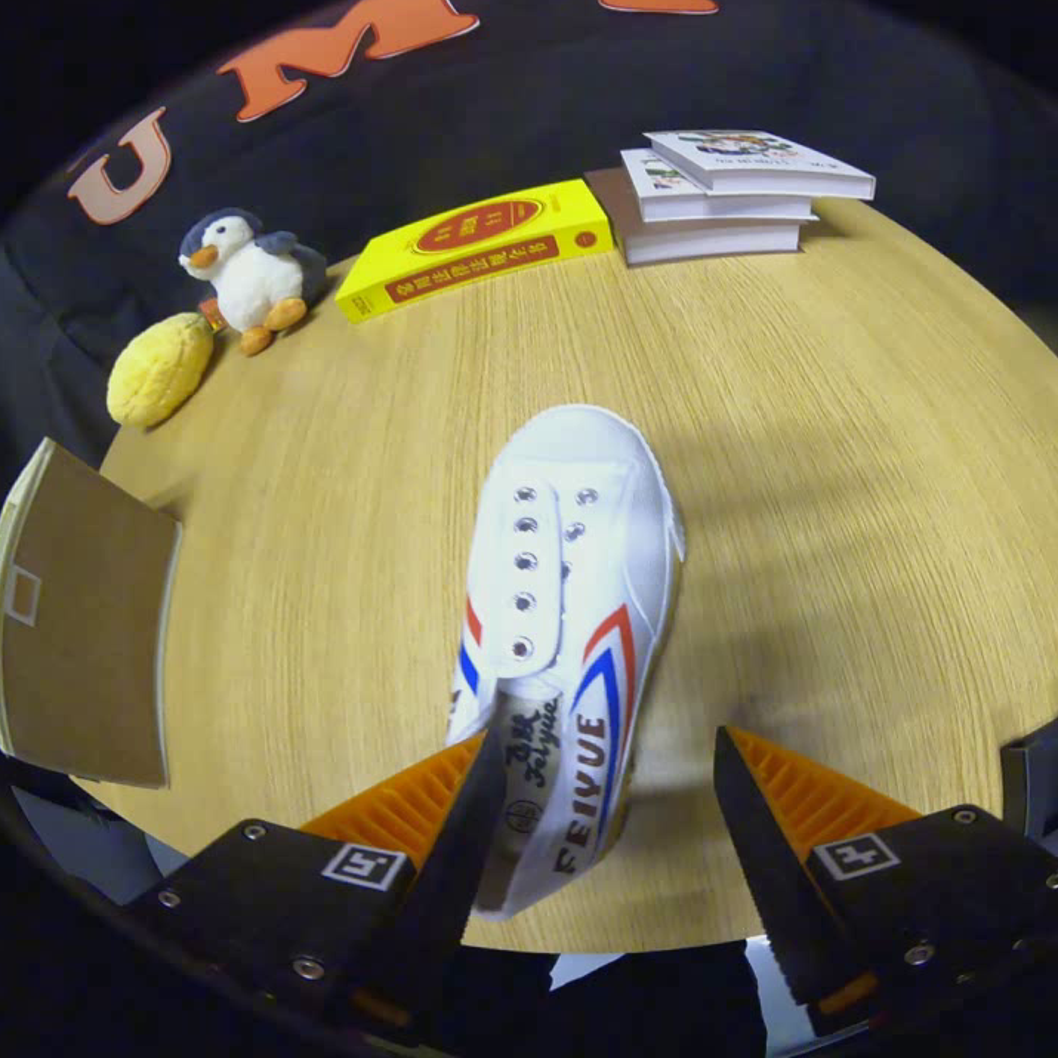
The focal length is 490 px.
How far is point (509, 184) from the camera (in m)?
0.471
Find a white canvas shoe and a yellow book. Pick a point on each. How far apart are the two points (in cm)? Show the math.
White canvas shoe: at (570, 585), depth: about 17.0 cm
Yellow book: at (474, 247), depth: about 33.3 cm
Difference across the image: about 32.3 cm
Depth difference = 33.3 - 17.0 = 16.3 cm
Straight-line distance = sqrt(difference across the image^2 + depth difference^2) = sqrt(32.3^2 + 16.3^2) = 36.2 cm
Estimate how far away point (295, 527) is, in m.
0.274
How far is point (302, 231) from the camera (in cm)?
47.6
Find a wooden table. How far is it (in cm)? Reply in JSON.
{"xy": [895, 511], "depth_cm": 20.9}
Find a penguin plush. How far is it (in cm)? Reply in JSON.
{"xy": [252, 274], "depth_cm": 33.8}
